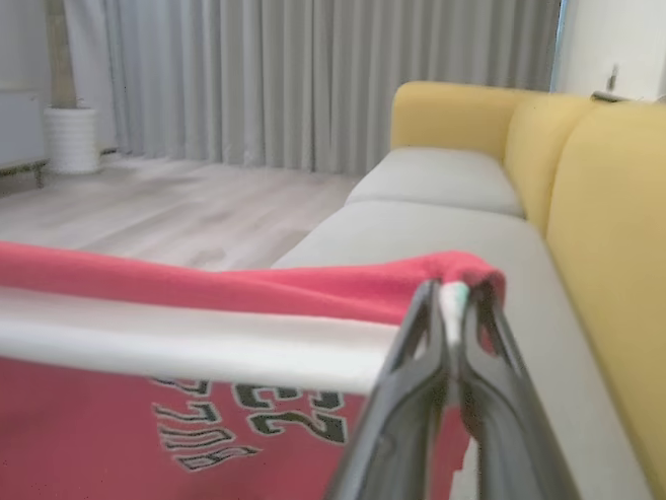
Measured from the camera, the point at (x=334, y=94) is 3.44 metres away.
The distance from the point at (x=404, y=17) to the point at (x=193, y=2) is 1.37 metres.
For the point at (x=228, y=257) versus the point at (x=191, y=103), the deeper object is the point at (x=191, y=103).
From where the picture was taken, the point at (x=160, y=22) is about 3.57 metres away.
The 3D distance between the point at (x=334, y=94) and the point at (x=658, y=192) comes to 3.03 metres.
